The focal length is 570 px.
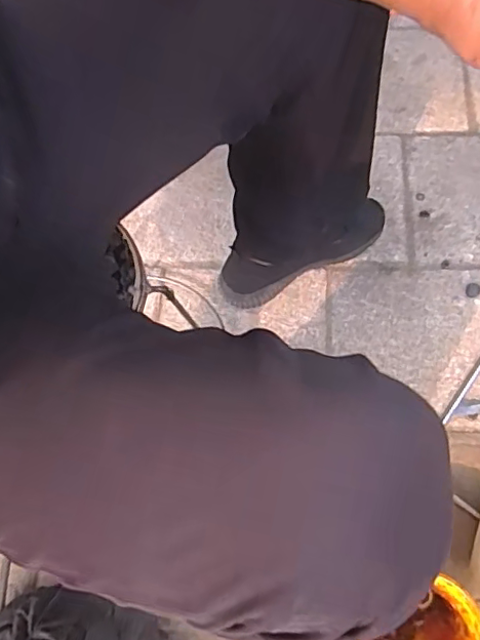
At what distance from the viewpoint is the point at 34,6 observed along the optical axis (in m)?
0.464

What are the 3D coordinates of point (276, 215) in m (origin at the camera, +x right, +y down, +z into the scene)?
(0.048, -0.130, 0.713)

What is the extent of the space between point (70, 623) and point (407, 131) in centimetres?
86.1

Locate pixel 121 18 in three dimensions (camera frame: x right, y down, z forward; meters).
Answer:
(-0.093, -0.241, 0.470)

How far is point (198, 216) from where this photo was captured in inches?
36.73

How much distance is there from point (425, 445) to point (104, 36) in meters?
0.418

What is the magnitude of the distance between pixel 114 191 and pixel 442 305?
0.496 m

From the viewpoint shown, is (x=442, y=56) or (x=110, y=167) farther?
(x=442, y=56)

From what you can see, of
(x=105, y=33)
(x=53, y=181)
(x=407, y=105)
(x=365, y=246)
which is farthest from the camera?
(x=407, y=105)

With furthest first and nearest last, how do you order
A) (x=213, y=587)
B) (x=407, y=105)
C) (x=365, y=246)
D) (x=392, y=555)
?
(x=407, y=105) → (x=365, y=246) → (x=213, y=587) → (x=392, y=555)

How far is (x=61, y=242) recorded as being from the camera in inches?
22.85

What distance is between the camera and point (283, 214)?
2.354ft

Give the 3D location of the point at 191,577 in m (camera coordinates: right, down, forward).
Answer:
(-0.021, 0.115, 0.257)

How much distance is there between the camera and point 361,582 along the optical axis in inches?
9.21

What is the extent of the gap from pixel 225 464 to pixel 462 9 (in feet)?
1.010

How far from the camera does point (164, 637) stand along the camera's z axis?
690 mm

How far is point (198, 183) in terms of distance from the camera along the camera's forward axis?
3.140 feet

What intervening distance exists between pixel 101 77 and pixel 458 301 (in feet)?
1.861

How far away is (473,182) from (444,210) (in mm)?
73

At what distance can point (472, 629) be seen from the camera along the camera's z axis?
1.888 feet

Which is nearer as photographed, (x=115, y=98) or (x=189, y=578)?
(x=189, y=578)

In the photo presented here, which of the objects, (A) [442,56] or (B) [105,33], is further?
(A) [442,56]

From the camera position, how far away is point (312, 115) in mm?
518
